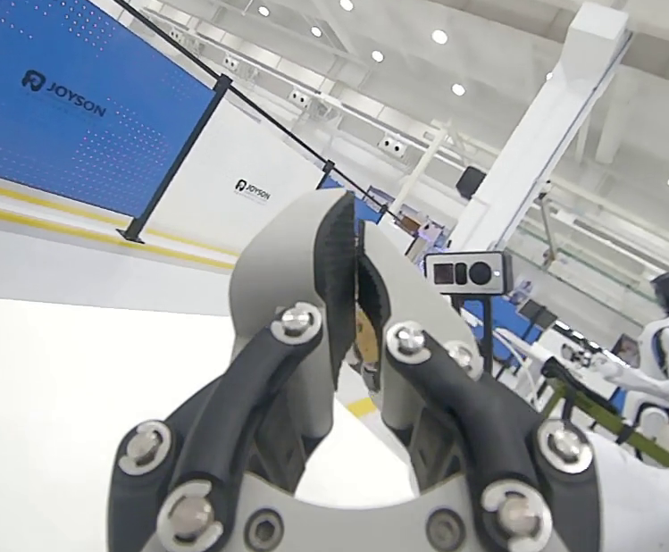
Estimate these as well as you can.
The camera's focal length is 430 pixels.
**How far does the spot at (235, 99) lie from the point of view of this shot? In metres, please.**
2.78

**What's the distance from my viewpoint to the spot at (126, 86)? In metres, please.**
2.12

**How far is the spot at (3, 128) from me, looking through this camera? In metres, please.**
1.85

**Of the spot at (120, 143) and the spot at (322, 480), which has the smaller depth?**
spot at (322, 480)

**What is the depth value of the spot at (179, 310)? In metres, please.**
2.18

